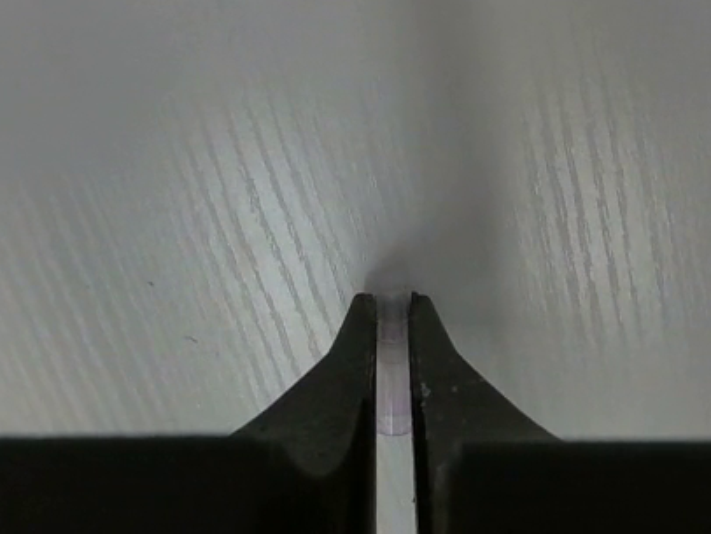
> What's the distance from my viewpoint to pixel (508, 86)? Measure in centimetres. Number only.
13.3
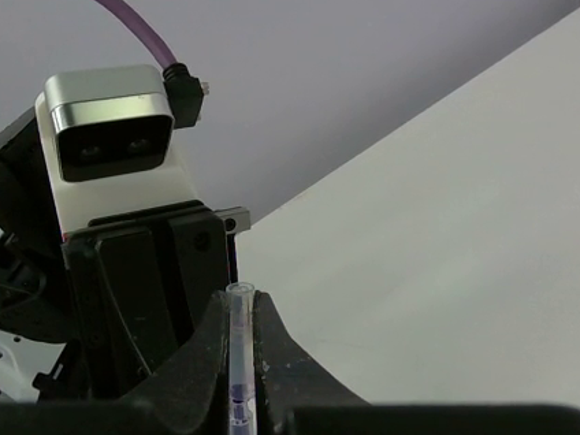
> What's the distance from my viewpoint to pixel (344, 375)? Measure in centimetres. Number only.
47.7
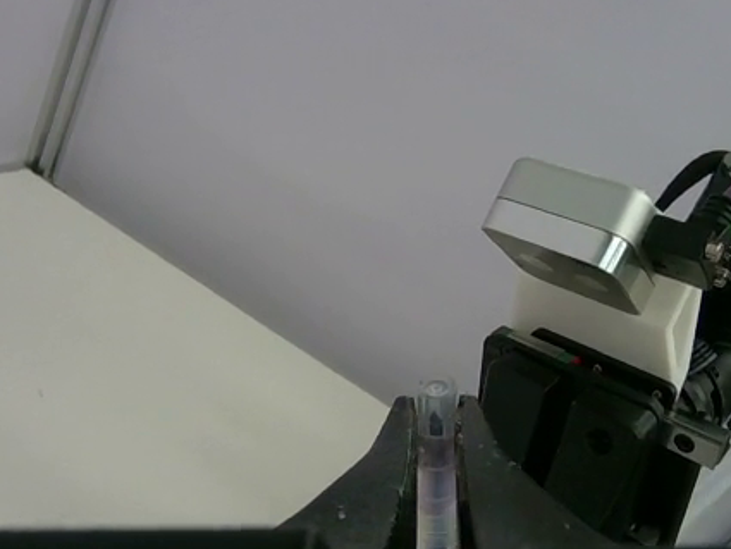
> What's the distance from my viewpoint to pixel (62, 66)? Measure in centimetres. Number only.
88.2
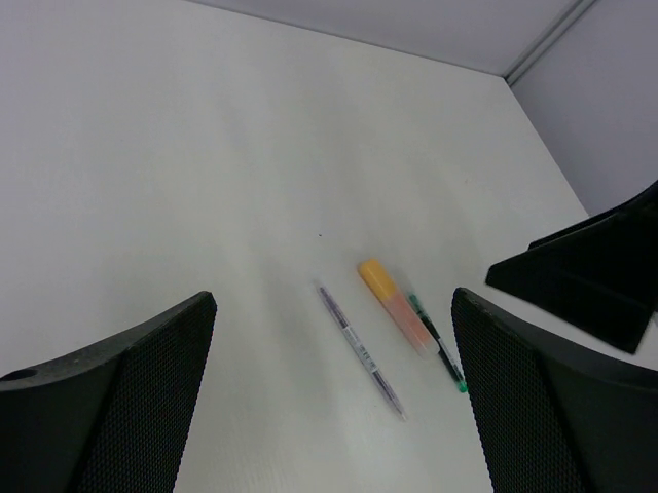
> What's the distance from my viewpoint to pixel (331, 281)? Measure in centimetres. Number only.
40.7
